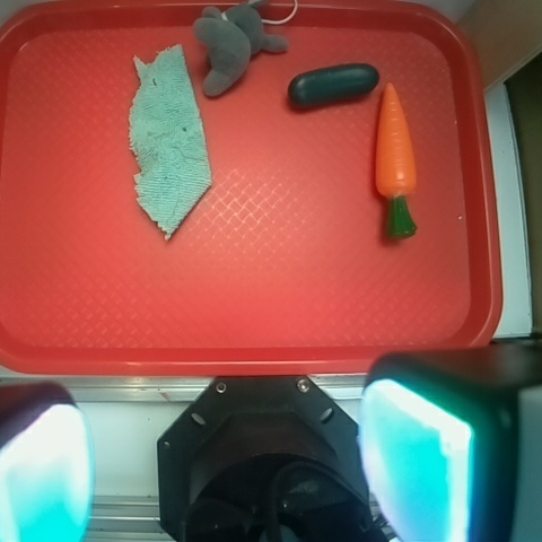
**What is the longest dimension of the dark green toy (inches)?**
2.8 inches

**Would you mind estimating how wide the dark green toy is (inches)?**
1.0 inches

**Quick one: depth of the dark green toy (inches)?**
10.9 inches

